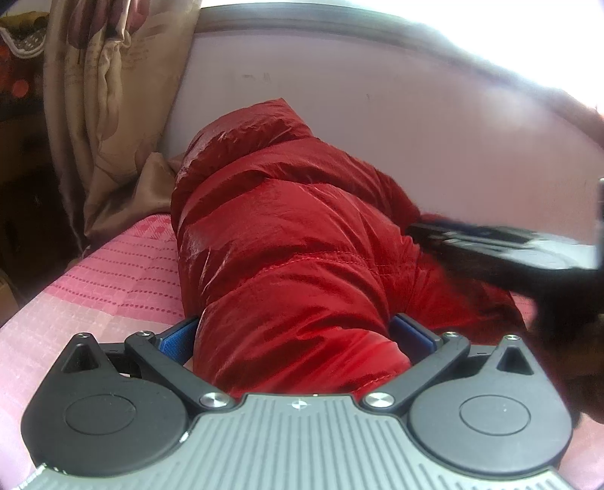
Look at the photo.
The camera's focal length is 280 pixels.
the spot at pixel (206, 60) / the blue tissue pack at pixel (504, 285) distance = Not found.
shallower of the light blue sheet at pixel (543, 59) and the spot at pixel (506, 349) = No light blue sheet in view.
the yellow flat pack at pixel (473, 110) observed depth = Yellow flat pack not found.
beige patterned curtain pixel = (106, 113)
pink checked bed sheet pixel = (113, 279)
